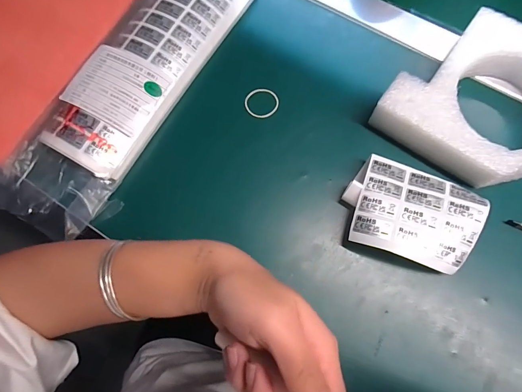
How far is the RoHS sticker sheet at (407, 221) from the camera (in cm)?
28.5
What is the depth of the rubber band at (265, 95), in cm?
33.2
